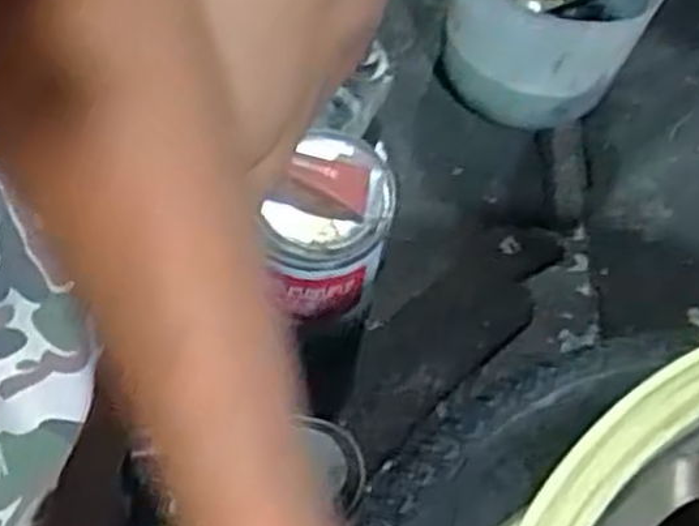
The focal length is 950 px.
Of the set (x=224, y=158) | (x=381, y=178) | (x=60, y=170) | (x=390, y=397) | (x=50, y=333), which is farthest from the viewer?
(x=390, y=397)

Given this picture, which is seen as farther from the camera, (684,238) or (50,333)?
(684,238)

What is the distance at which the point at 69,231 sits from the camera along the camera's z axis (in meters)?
0.253

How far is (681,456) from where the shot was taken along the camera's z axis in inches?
14.84

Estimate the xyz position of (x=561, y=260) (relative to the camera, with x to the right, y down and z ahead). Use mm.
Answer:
(171, -2, 767)

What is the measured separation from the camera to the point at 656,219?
791 mm

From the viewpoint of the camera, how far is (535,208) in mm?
777

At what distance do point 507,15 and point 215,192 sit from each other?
48.8 centimetres

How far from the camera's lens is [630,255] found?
0.779 metres

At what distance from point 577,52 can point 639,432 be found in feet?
1.385

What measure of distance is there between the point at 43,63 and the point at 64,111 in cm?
1.3

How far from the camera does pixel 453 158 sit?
799 millimetres

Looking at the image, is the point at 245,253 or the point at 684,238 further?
the point at 684,238

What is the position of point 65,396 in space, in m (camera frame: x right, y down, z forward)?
(-0.108, 0.051, 0.362)

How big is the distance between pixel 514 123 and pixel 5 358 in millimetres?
550

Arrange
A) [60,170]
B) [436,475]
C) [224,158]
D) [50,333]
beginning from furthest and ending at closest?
[436,475] > [50,333] > [224,158] > [60,170]

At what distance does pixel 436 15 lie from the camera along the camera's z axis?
0.860 meters

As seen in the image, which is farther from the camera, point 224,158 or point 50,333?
point 50,333

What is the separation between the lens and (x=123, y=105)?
0.762 feet

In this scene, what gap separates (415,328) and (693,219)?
10.31 inches

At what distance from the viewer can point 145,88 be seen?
9.28 inches

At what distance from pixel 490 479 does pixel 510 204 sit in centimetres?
30.7

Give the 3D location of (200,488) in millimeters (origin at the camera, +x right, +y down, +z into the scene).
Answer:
(-35, 53, 225)
